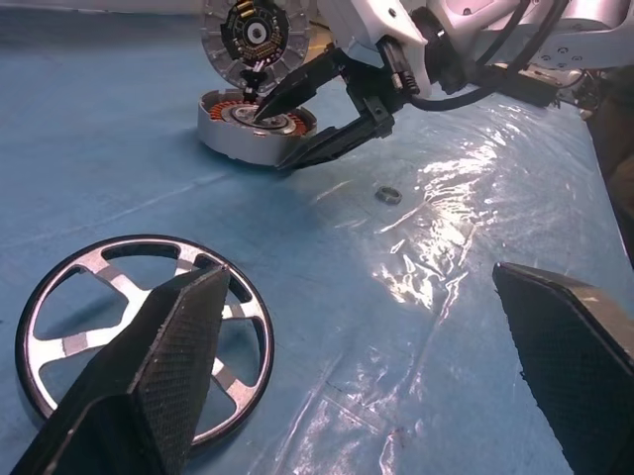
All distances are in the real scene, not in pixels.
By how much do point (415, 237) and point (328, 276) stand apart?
8.7 centimetres

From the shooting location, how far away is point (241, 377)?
154mm

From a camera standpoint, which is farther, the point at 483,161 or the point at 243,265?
the point at 483,161

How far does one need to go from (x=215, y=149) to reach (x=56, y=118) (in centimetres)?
13.1

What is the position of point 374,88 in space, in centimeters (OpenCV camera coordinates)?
(3.5, -9.7, 24.7)

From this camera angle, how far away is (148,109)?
0.34m

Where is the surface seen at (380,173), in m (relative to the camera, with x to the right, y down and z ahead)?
(0.054, -0.058, 0.341)

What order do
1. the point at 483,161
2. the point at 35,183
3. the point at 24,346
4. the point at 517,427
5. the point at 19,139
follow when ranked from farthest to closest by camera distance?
the point at 483,161, the point at 19,139, the point at 35,183, the point at 517,427, the point at 24,346

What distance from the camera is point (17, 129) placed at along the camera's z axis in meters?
0.27

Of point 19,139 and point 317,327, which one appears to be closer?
point 317,327

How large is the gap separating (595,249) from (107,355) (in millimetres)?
377

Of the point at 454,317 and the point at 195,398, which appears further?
the point at 454,317

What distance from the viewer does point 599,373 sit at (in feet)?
0.21

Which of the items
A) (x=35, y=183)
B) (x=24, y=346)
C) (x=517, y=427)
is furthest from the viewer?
(x=35, y=183)

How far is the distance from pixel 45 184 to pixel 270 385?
0.601ft

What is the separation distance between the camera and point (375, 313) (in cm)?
20.1

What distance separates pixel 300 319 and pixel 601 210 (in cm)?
38.8

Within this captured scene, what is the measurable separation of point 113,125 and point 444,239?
0.27 metres

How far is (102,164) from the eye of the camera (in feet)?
0.84

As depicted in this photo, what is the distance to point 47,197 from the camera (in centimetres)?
21.7

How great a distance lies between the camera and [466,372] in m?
0.18

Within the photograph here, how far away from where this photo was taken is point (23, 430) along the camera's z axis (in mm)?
121

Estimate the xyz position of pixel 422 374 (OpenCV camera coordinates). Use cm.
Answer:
(4.7, 6.1, 17.6)
